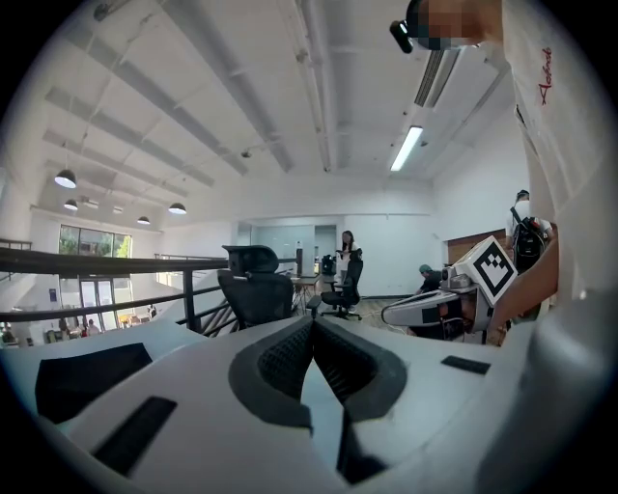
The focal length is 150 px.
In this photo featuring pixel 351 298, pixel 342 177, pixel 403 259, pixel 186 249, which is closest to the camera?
pixel 351 298

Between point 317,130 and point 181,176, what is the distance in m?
4.34

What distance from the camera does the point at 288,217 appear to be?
4.03m

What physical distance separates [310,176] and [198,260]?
12.209 ft

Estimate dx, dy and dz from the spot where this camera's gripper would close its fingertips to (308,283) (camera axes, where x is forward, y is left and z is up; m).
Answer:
(1.760, 0.027, -0.461)

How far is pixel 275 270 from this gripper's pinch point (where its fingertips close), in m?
0.67

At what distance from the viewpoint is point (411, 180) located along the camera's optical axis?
3330 mm

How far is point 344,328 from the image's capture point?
0.285 ft

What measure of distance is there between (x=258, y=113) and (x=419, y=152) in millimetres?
3516

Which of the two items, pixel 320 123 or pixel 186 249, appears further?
pixel 186 249

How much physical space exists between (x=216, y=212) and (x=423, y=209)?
20.578 ft

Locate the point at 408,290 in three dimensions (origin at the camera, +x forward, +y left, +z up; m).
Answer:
(3.188, -2.512, -1.191)

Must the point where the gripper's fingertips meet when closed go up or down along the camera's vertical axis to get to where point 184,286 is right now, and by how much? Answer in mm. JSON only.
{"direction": "down", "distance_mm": 230}

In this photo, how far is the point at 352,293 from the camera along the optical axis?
210.0cm

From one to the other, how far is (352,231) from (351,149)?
2.00 metres

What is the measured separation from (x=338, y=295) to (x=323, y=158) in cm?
306.8

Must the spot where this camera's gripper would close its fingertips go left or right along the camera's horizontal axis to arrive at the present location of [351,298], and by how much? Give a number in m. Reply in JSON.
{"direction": "right", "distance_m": 0.617}

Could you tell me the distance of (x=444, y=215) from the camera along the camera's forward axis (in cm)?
278.9

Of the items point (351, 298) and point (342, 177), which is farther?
point (342, 177)

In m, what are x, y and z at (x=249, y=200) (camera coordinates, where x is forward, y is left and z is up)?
(4.204, 1.864, 1.363)

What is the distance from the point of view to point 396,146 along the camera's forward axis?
2.53 meters

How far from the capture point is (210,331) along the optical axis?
0.94 meters

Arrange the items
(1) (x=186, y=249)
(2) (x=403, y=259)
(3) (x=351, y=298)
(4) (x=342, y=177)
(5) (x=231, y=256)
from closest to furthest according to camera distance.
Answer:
(5) (x=231, y=256), (3) (x=351, y=298), (2) (x=403, y=259), (4) (x=342, y=177), (1) (x=186, y=249)

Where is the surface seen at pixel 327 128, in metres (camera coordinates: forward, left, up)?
(2.280, -0.332, 2.153)

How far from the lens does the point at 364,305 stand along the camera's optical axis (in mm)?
2976

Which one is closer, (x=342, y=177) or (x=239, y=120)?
(x=239, y=120)

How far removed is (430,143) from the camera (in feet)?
6.96
